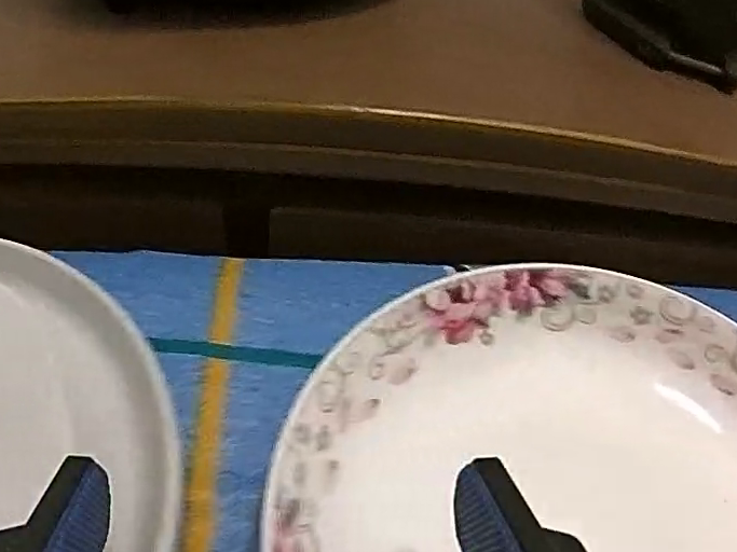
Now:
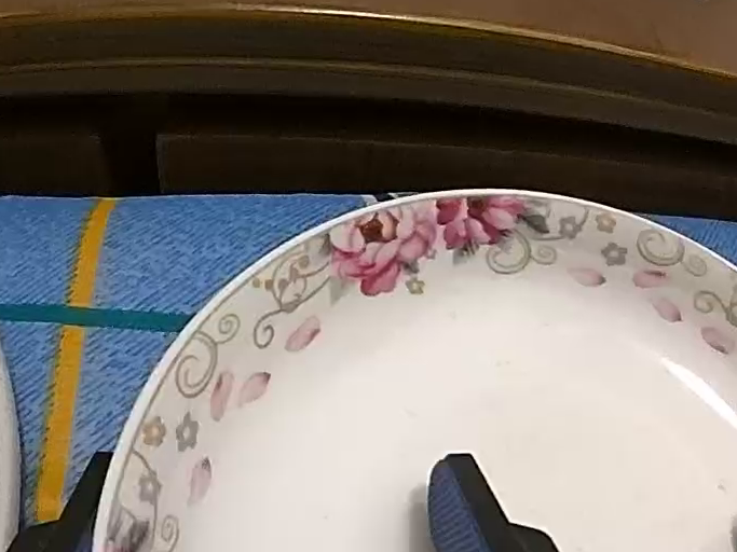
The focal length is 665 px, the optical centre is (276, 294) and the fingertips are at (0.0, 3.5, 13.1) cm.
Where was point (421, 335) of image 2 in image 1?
[491, 375]
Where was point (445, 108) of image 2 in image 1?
[510, 194]
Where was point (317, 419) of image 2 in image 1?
[414, 436]
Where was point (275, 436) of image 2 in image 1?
[384, 446]
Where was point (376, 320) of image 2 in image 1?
[457, 363]
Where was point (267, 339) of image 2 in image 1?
[378, 373]
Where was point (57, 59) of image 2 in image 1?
[194, 141]
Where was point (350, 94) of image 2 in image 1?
[435, 182]
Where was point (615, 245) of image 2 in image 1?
[642, 309]
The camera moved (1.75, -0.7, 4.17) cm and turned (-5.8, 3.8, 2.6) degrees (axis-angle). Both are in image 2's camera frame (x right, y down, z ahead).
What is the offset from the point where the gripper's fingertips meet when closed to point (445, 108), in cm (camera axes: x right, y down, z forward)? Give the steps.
Match in image 1: (510, 194)
Lens distortion: too large to triangulate
Depth ≈ 20.0 cm
Right of the camera ≈ 5.3 cm
Down from the camera ≈ -5.9 cm
From the fingertips = (right, down, depth) − fingertips = (5.3, -5.9, 20.0) − (0.0, 3.5, 13.1) = (5.3, -9.4, 6.9) cm
Between the fingers? no
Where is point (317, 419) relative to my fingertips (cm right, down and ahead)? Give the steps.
Match in image 1: (414, 436)
Lens distortion: small
With the camera's turn undone = (414, 436) rotated by (5.8, -3.8, -2.6) degrees = (371, 360)
Disparity in y = 360 − 419 = -59 px
Pixels from centre = 360 − 294 = 66 px
Depth = (focal length × move down − pixels from centre × move ahead) / disparity = (665 × (-0.7) − 66 × 4.17) / (-59) = (-465.5 − 275.22) / (-59) = -740.72 / (-59) = 12.6 cm
Right of the camera = (x − centre x) × depth / focal length = (317 − 276) × 12.6 / 665 = 0.8 cm
Down from the camera = (y − centre y) × depth / focal length = (419 − 294) × 12.6 / 665 = 2.4 cm
From the fingertips = (right, down, depth) − fingertips = (0.8, 2.4, 12.6) − (0.0, 3.5, 13.1) = (0.8, -1.1, -0.5) cm
Between the fingers? maybe
